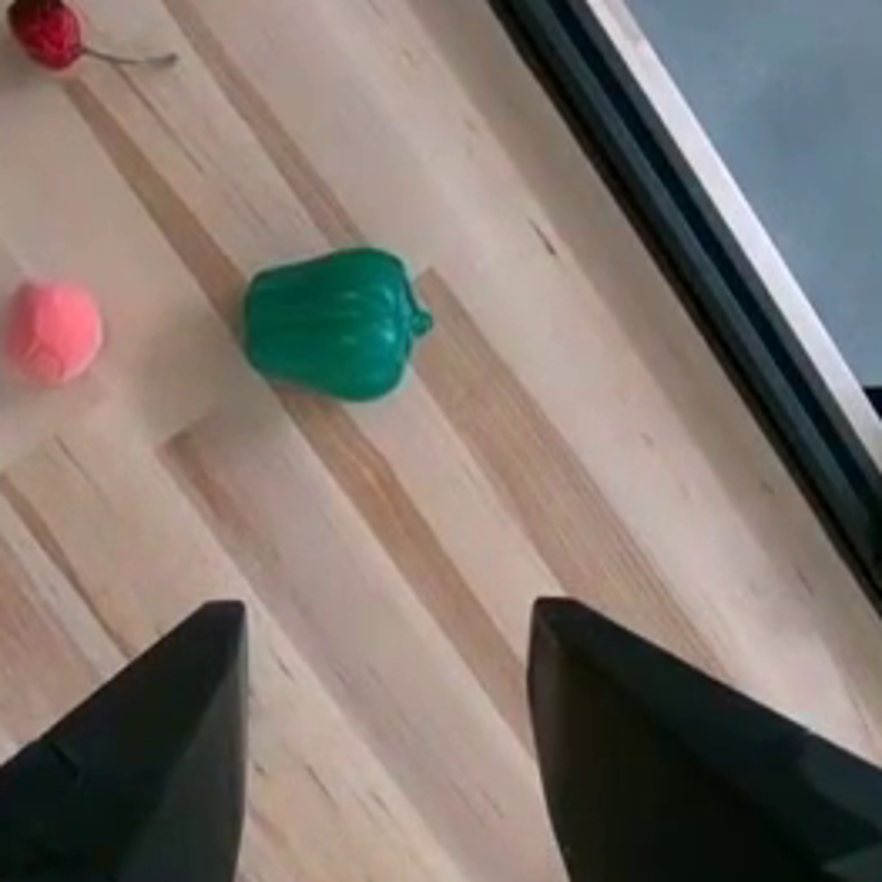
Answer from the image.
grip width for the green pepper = 5.7 cm
